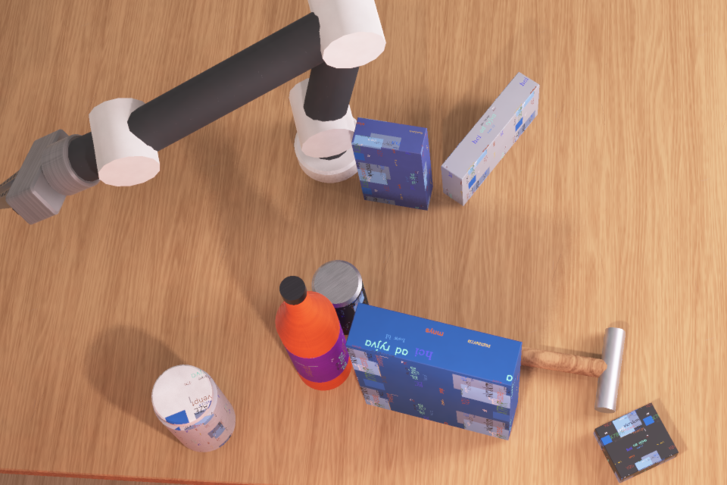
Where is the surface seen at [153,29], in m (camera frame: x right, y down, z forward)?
(-0.324, -0.328, 1.955)

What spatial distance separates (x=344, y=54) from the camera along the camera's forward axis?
1530mm

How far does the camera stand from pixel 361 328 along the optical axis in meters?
1.46

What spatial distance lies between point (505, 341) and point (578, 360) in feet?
0.87

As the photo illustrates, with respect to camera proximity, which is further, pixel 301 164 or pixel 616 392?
pixel 301 164

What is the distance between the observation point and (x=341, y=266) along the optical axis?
64.82 inches

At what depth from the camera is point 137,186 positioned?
1.85 m

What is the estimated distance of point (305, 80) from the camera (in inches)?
67.97

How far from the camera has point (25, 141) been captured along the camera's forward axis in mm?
1902

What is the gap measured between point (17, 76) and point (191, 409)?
677 mm

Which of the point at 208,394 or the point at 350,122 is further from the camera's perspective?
the point at 350,122

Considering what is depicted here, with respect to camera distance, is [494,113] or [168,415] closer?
[168,415]

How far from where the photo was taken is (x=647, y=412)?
5.350ft

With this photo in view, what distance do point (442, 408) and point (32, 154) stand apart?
637 mm

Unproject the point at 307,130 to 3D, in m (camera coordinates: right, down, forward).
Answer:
(-0.075, -0.150, 1.704)

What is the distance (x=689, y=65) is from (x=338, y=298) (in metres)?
0.64

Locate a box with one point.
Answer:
(635,442)

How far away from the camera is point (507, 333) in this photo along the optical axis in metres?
1.72
